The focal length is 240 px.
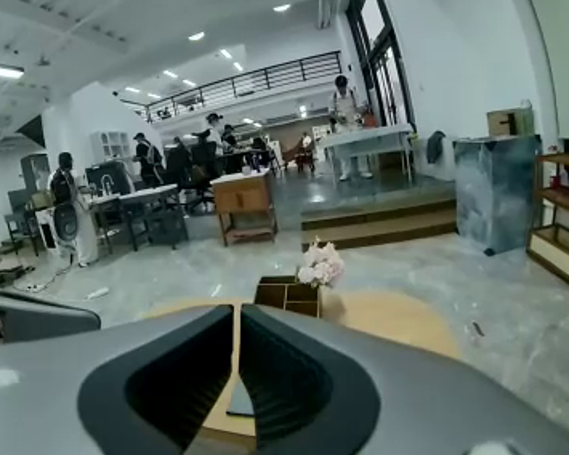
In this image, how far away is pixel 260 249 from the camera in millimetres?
2415

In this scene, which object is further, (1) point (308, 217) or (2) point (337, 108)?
(2) point (337, 108)

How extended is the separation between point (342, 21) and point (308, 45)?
1.009 m

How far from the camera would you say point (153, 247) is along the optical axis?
2827 mm

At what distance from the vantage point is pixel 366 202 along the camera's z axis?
250.0 centimetres

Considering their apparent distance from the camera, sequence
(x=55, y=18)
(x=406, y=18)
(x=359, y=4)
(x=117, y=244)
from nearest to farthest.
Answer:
(x=55, y=18) < (x=406, y=18) < (x=117, y=244) < (x=359, y=4)

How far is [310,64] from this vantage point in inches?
180.92

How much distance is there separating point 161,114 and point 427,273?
5339mm

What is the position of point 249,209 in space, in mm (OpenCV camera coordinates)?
(-351, -182, 2423)

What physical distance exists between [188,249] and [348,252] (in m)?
1.721

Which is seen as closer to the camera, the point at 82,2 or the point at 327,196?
the point at 82,2

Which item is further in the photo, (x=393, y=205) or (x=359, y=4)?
(x=359, y=4)

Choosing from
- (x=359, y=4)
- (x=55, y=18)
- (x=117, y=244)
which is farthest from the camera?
(x=359, y=4)

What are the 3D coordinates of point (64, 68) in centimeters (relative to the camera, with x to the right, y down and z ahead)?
(-295.9, -213.8, 200.9)

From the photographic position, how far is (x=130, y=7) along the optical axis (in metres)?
1.513

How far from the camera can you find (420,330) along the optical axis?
1.962 feet

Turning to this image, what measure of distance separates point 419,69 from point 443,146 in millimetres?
1090

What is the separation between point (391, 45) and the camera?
3.379 m

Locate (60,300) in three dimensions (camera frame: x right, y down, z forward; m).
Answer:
(-1.966, 0.758, 1.618)

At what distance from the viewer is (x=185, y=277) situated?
199.6cm

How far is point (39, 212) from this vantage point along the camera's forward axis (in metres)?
2.555

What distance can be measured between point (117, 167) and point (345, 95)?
3.646 metres

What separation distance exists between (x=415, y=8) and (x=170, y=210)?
3889 millimetres
